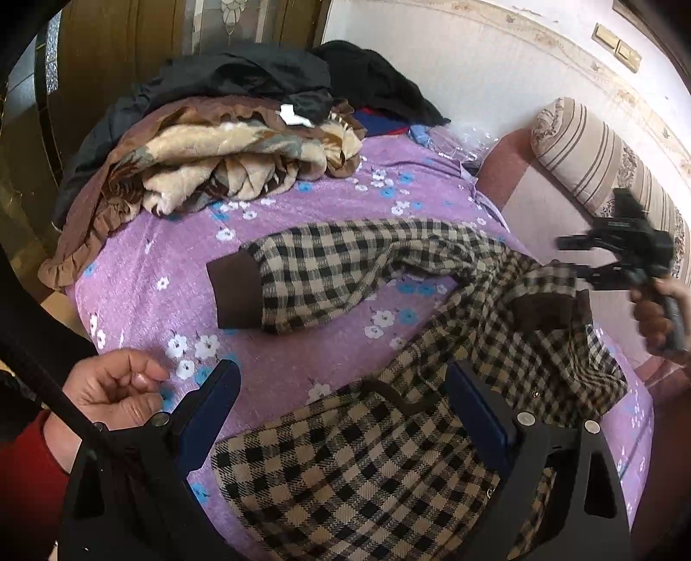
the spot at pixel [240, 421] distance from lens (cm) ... 19.7
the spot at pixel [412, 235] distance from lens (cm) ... 35.9
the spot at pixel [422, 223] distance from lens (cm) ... 38.5
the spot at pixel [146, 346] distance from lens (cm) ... 21.1
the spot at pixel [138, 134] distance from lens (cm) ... 19.7
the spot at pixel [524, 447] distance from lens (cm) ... 5.3
